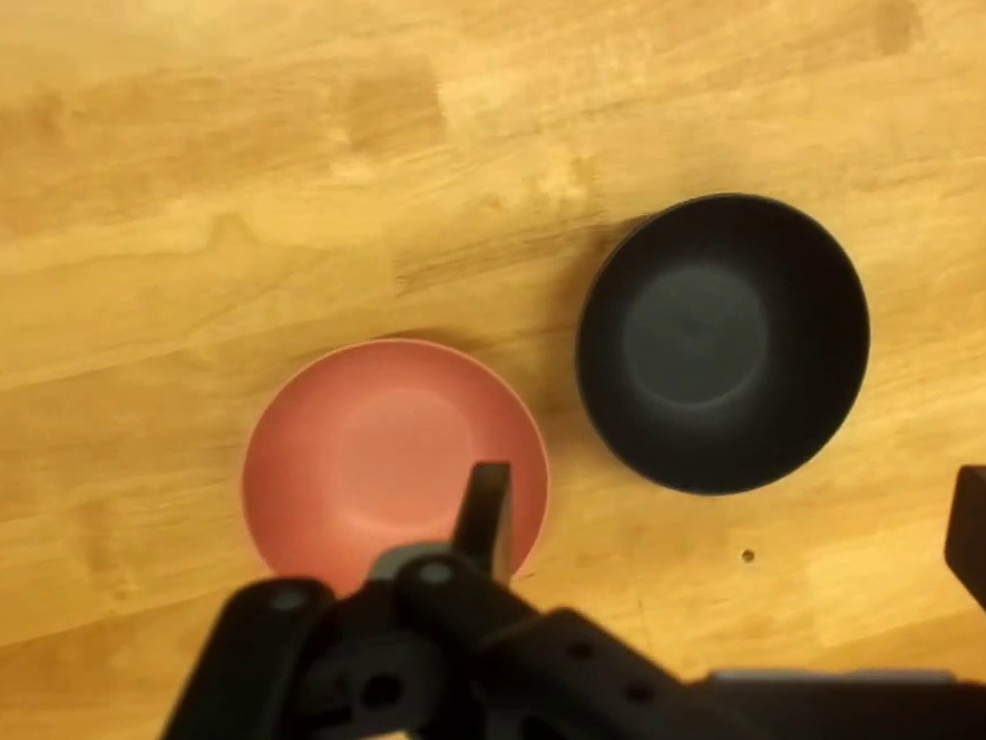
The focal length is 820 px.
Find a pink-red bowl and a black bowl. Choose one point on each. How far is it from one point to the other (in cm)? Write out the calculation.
Pink-red bowl: pixel (392, 414), depth ≈ 51.2 cm
Black bowl: pixel (724, 327), depth ≈ 51.6 cm
Difference across the image ≈ 21.6 cm
Depth difference = 51.6 - 51.2 = 0.4 cm
Distance = √(difference across the image² + depth difference²) = √(21.6² + 0.4²) = 21.6 cm
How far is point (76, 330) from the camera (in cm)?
48.0
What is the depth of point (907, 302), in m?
0.531
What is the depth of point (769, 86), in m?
0.492
